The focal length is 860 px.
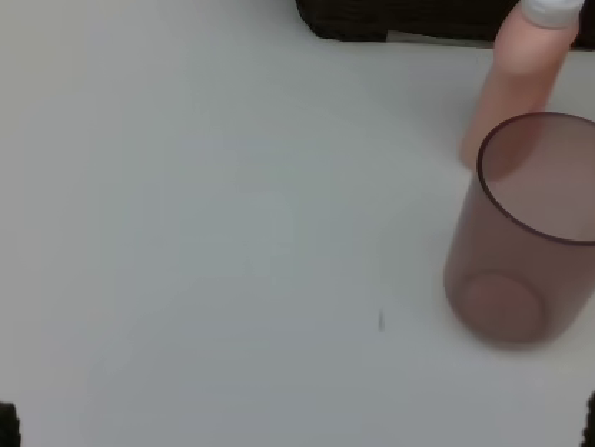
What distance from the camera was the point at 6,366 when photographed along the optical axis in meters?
0.391

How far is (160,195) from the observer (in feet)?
1.482

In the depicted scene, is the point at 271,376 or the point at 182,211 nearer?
the point at 271,376

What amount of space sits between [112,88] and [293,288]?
0.165 metres

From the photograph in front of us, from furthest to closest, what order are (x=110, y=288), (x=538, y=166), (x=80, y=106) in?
(x=80, y=106), (x=110, y=288), (x=538, y=166)

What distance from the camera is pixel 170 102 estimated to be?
48.9 centimetres

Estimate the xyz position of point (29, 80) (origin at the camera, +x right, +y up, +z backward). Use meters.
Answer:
(-0.152, 0.081, -0.490)

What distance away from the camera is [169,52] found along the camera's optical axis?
51.2 cm

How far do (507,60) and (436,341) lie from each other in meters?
0.138

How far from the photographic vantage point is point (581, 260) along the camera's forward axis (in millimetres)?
336

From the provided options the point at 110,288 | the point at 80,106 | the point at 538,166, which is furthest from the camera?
the point at 80,106

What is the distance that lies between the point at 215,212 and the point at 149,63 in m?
0.114

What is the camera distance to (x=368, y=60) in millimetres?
520

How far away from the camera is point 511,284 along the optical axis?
36.6 cm

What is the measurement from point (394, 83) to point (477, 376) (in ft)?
0.613

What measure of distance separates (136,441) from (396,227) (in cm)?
17.0

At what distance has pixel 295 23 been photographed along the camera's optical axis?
53.3 cm

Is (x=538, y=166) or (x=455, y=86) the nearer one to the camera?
(x=538, y=166)

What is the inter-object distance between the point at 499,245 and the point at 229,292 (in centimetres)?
13.6

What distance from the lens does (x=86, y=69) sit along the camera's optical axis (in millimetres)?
498

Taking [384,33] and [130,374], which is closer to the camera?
[130,374]

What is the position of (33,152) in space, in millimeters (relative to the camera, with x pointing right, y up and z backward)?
(-141, 38, -461)

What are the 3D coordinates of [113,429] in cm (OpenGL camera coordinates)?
(-8.0, -8.9, -37.8)
